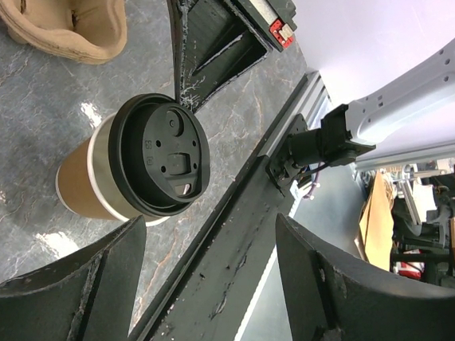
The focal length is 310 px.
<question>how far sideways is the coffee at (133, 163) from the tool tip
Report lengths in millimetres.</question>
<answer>48 mm to the left</answer>
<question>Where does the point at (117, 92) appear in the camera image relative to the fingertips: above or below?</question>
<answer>above</answer>
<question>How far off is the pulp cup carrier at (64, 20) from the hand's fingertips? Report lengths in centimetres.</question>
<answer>25.9 cm</answer>
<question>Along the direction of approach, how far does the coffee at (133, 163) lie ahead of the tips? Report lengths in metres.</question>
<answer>0.053 m</answer>
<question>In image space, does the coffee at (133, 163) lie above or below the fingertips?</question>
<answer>above</answer>
